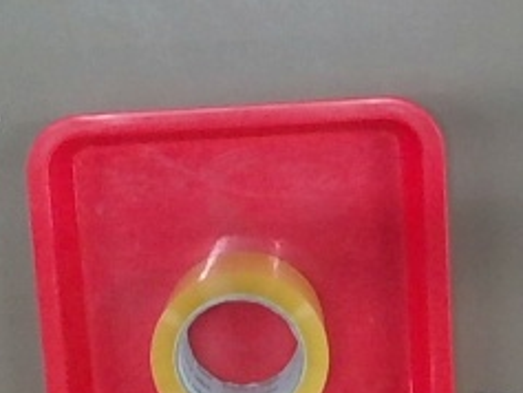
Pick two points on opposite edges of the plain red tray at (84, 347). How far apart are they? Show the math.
Real size ≈ 26.3 cm
Opposite edges: (45, 365), (450, 341)
Size in pixels = √((450 − 45)² + (365 − 341)²) = 406 px
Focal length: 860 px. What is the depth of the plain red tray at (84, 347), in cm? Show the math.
Depth = focal length × real size ÷ size in pixels = 860 × 26.3 ÷ 406 = 55.7 cm
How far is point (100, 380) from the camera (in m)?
0.58
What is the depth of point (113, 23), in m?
0.56
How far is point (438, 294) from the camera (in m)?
0.55
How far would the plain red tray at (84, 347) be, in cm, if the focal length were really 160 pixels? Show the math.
Depth = focal length × real size ÷ size in pixels = 160 × 26.3 ÷ 406 = 10.4 cm
